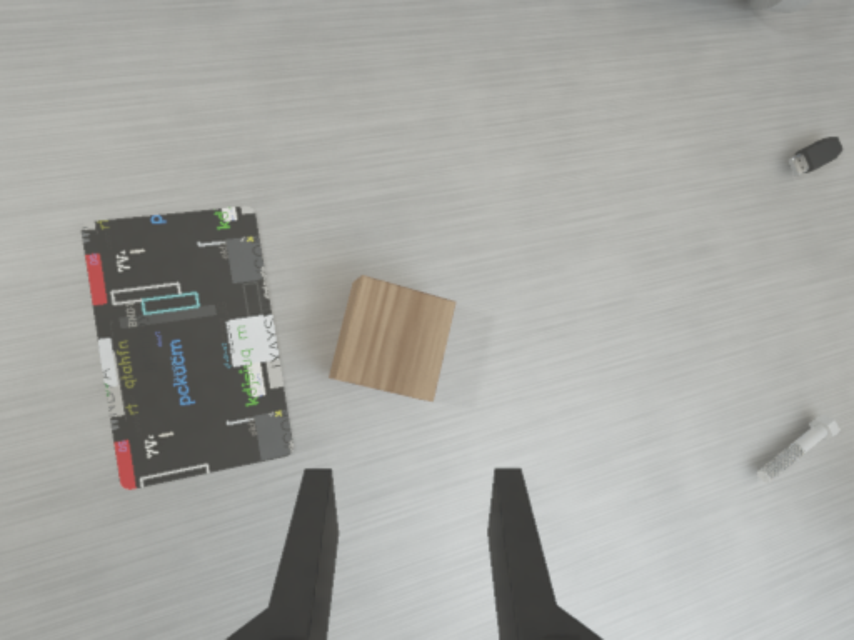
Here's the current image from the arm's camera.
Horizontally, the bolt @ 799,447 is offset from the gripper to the right.
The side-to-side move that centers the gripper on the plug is 17.8 centimeters right.
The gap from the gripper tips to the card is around 10.2 centimeters.
